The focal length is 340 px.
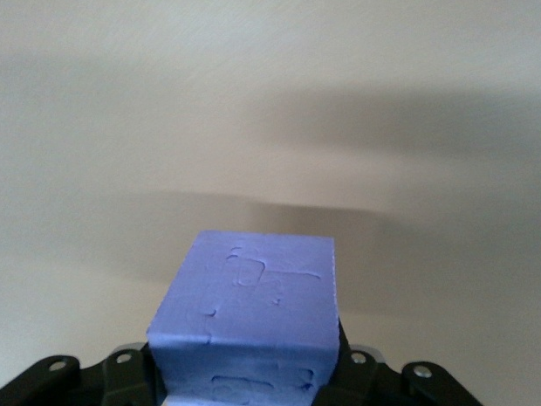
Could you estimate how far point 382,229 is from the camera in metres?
0.212

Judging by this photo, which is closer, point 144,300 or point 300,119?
point 300,119

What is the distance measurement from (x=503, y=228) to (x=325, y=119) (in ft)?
0.413

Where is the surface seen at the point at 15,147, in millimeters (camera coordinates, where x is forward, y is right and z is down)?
(231, -173, -38)

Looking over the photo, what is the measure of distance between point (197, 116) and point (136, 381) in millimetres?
150

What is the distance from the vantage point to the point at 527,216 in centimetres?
19.4

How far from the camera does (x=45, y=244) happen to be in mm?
257

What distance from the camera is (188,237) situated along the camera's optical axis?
0.236 meters

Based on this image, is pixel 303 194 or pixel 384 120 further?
pixel 303 194

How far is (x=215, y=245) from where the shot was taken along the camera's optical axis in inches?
5.61

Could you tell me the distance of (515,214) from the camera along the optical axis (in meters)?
0.195

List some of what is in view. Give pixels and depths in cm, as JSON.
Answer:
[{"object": "purple block", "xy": [249, 317], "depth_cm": 10.8}]

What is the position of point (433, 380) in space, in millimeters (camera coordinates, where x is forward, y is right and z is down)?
(99, 49, 53)

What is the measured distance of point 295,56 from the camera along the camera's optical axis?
0.184 meters

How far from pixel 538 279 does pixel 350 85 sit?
170 mm

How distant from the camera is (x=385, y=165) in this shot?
0.648 ft

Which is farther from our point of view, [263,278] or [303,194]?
[303,194]

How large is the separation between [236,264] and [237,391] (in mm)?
44
